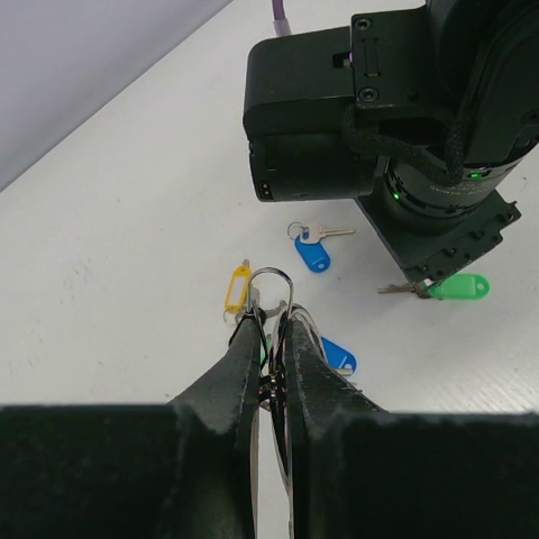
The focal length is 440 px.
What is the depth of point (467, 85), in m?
0.136
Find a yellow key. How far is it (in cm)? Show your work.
Position in the image: (235, 302)
Endpoints: (232, 313), (245, 259)
Span in the image = sqrt((245 - 232)^2 + (313 - 259)^2) = 56 px
Real span: about 5.7 cm
Depth = focal length * real span / span in the image = 440 * 5.7 / 56 = 44.8 cm
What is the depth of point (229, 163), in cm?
50.5
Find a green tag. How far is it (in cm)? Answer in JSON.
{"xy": [466, 285], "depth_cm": 34.8}
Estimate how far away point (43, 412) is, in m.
0.035
